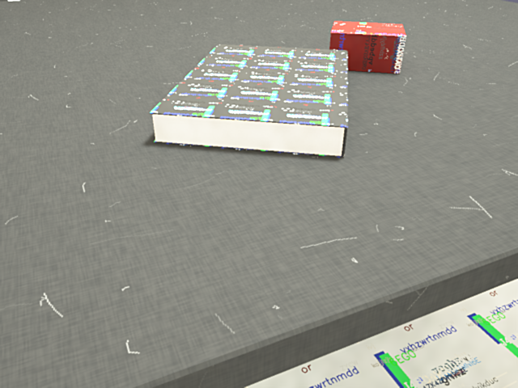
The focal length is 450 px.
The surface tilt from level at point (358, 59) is 90°.
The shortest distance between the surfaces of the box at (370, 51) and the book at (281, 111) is 0.8 cm.
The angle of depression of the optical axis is 32°.
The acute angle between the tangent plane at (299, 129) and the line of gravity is 1°.
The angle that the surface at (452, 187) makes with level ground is 0°.
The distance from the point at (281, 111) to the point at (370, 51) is 25.0 cm.
